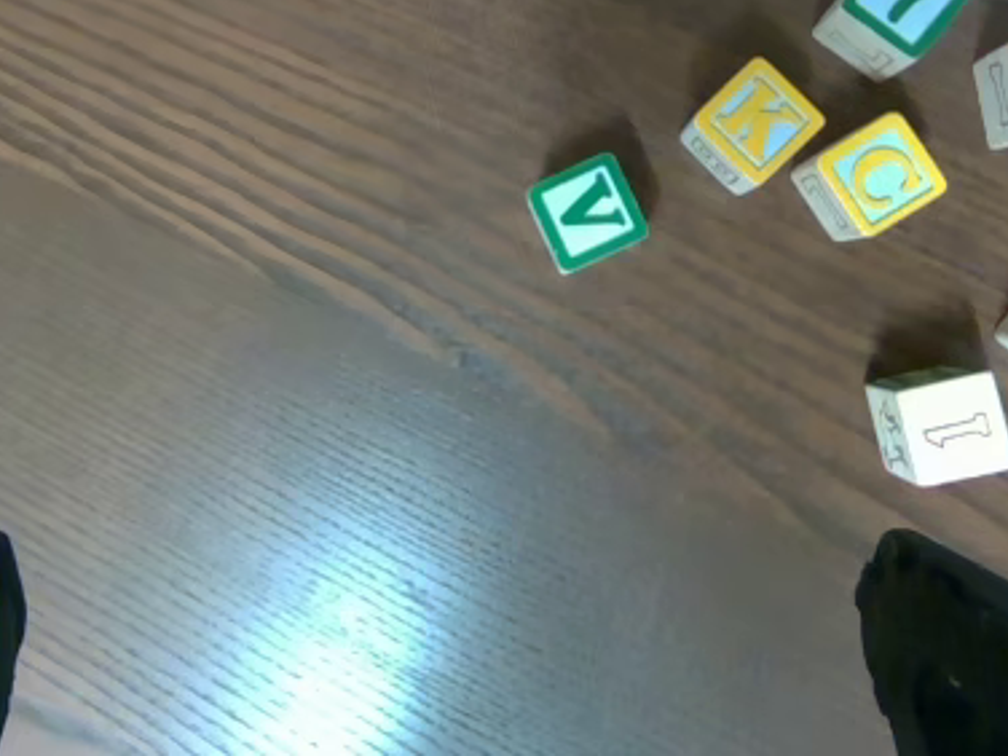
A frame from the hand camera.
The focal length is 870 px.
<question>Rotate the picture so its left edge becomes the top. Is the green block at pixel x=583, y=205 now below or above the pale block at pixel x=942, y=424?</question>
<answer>above</answer>
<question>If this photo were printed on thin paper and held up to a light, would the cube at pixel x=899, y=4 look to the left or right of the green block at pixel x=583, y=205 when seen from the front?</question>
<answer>right</answer>
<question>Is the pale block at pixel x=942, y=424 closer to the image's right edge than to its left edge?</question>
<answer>yes</answer>
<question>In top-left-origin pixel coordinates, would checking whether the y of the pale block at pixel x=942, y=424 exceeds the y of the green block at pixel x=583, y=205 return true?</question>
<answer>yes</answer>
